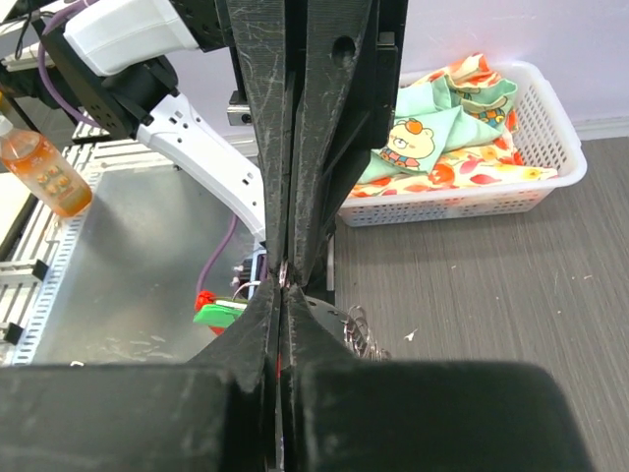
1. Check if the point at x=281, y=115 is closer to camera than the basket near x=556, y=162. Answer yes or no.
Yes
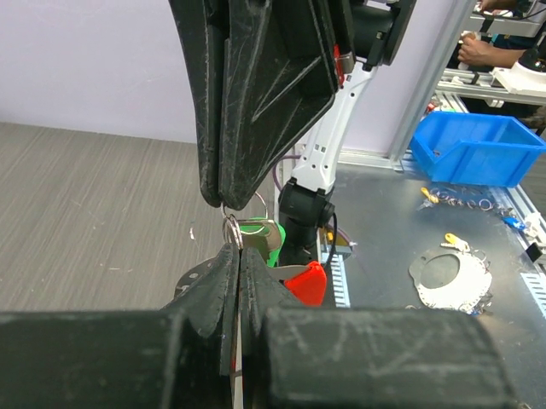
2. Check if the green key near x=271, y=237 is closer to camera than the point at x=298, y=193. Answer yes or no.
Yes
